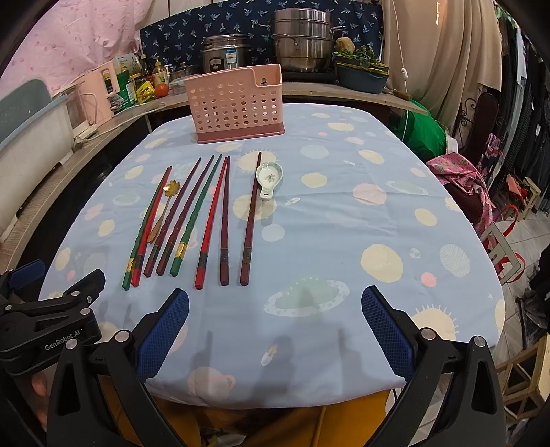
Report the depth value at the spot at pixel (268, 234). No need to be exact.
Around 227 millimetres.
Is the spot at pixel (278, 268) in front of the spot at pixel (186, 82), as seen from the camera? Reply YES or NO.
YES
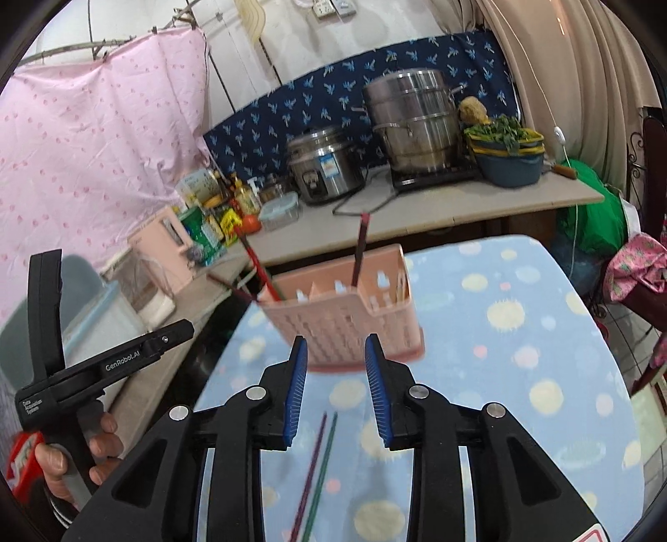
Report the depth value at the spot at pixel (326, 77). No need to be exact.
Around 816 millimetres.
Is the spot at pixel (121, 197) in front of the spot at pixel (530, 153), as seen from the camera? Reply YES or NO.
NO
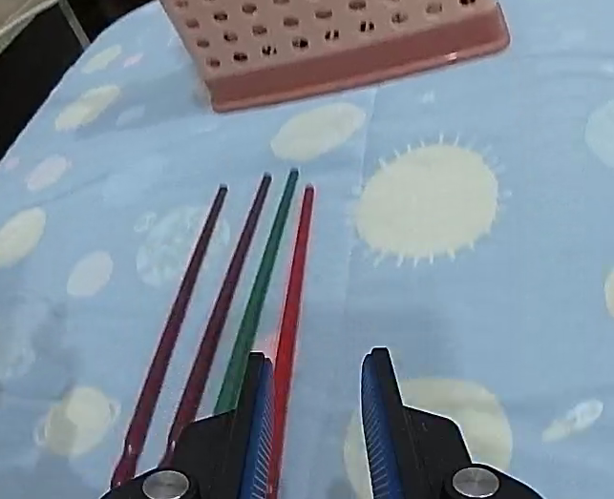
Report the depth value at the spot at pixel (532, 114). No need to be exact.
Around 255 millimetres.
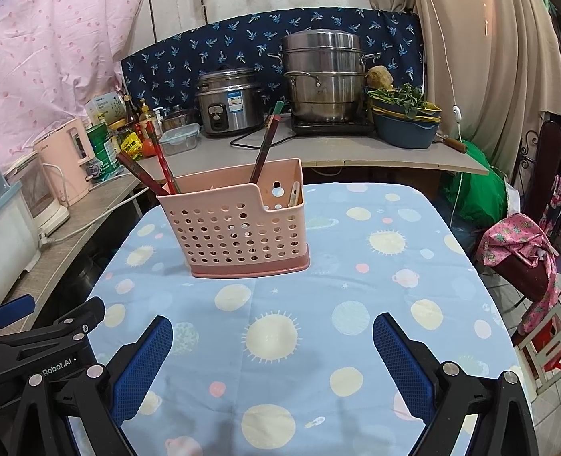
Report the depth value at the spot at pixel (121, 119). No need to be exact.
Around 953 millimetres.
